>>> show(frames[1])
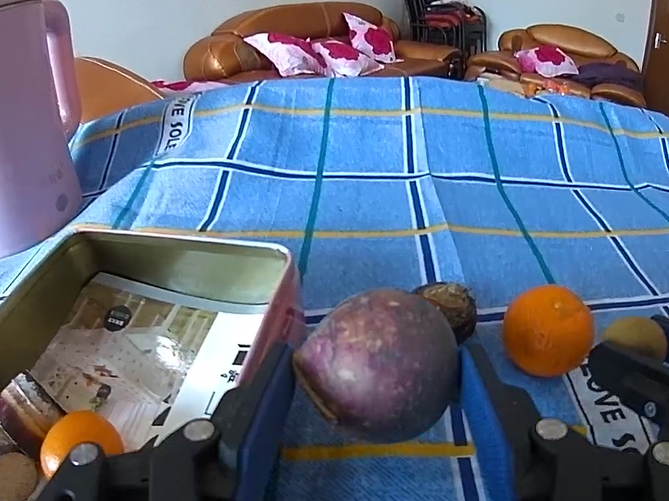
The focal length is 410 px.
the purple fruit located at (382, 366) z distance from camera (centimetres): 10.1
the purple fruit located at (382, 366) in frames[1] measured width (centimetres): 4.5
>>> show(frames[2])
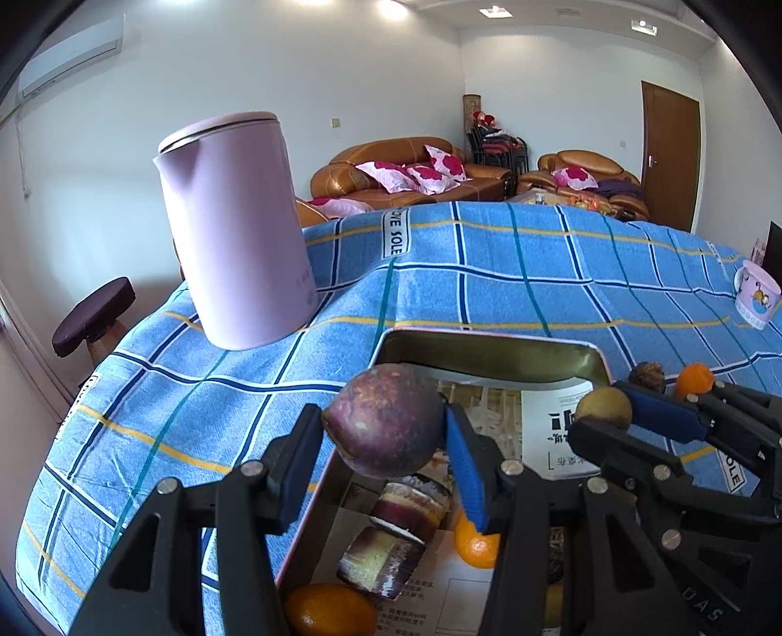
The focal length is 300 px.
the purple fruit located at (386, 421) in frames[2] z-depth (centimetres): 10.1
